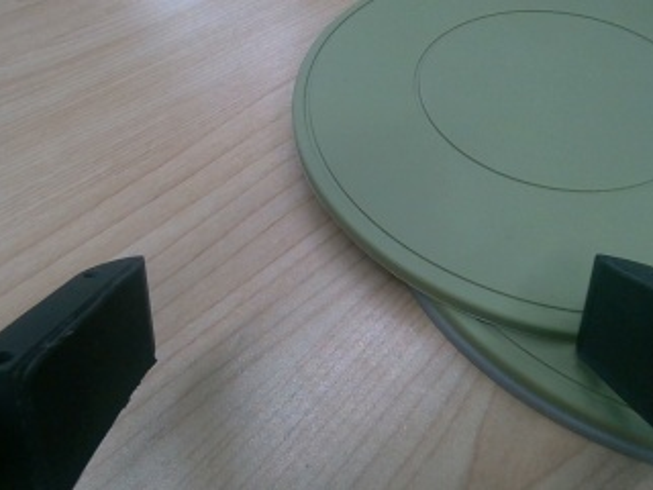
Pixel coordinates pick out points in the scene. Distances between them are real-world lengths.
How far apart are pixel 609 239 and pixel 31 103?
0.20 metres

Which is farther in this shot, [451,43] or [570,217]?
[451,43]

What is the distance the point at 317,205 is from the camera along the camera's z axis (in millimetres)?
137

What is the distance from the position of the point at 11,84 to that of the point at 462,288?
0.19 m

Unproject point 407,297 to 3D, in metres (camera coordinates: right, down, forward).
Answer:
(0.021, 0.014, 0.119)

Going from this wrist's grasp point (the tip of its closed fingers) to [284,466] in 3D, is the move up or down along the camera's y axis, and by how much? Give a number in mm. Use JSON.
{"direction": "down", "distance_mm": 42}

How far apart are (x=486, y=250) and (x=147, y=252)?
9.6 cm

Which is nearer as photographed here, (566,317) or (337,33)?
(566,317)

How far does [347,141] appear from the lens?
121 mm

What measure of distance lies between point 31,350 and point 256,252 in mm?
75

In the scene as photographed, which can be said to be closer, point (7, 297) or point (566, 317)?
point (566, 317)

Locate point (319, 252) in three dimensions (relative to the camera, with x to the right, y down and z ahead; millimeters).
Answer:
(-2, 2, 128)

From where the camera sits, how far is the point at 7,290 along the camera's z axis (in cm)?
12.6

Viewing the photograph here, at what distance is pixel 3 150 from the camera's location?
0.16 meters

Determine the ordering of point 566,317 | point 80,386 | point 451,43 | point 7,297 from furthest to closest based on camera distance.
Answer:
point 451,43 > point 7,297 > point 566,317 > point 80,386

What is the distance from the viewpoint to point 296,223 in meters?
0.13

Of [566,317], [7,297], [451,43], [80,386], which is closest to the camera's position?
[80,386]

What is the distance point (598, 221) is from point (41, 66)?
21.2cm

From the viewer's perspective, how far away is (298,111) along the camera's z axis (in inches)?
5.16

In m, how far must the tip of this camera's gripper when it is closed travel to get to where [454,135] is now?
0.05

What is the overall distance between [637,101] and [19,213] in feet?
0.63

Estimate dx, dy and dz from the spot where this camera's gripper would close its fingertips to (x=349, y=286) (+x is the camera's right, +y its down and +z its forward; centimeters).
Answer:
(-0.1, 0.4, 0.8)

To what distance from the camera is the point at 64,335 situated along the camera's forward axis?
0.202 feet

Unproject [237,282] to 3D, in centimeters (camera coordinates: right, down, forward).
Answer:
(-2.5, 1.1, 12.4)

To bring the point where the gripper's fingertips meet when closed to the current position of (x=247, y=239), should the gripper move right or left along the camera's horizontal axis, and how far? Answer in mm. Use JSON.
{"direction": "left", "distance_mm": 30}

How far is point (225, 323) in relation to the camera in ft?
0.39

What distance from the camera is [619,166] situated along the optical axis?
0.11 metres
